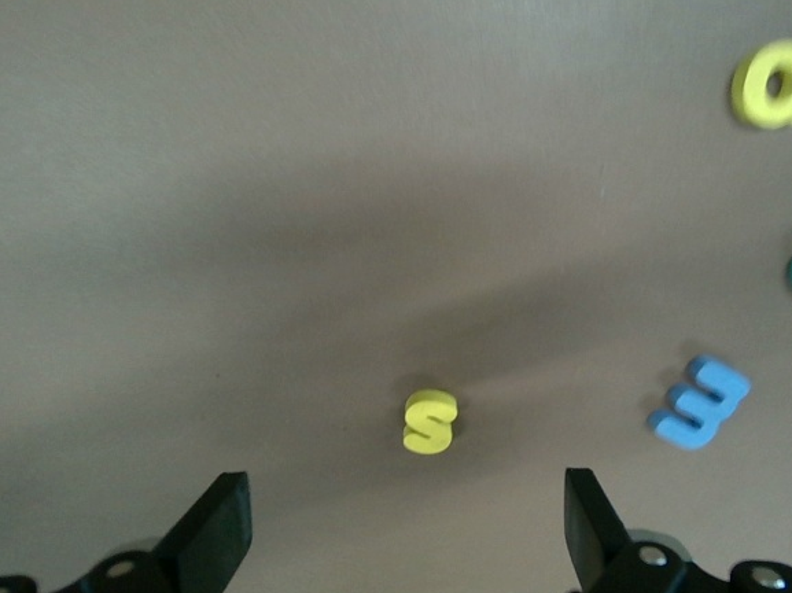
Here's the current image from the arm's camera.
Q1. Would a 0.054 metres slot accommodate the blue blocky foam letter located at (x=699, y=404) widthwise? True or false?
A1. true

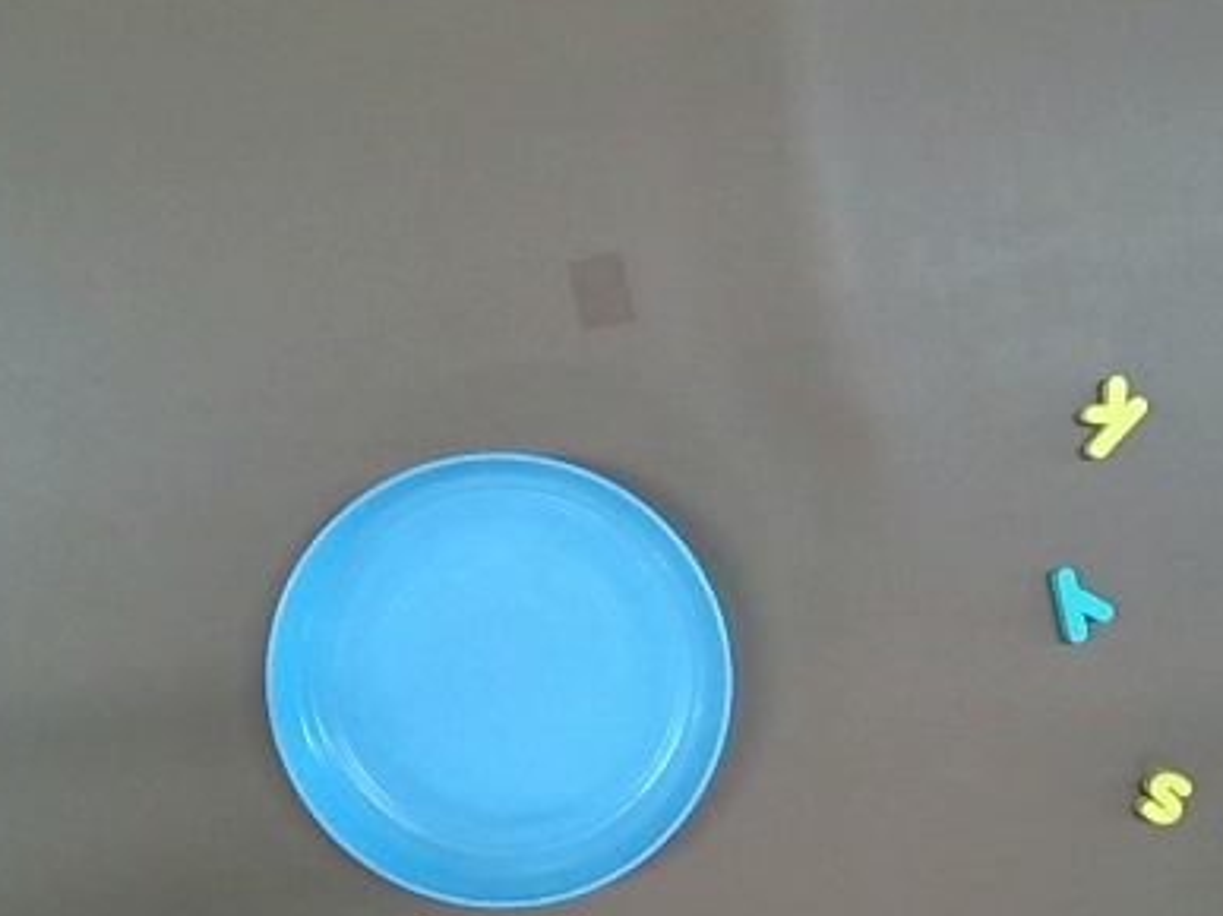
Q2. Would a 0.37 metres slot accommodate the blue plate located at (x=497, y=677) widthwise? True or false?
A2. true

